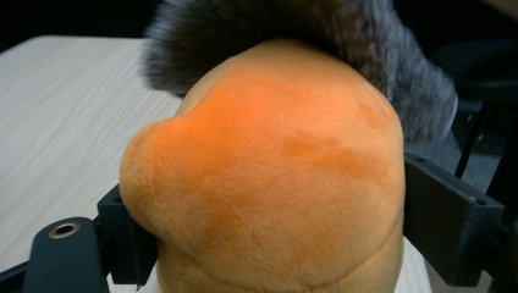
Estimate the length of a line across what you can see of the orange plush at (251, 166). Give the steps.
Actual size ≈ 7.1 cm
Edge pixels: (121, 166), (402, 166)
Size in the image = 402 − 121 = 281 px
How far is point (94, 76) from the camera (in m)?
0.373
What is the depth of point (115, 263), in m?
0.073
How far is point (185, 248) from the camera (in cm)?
6.2
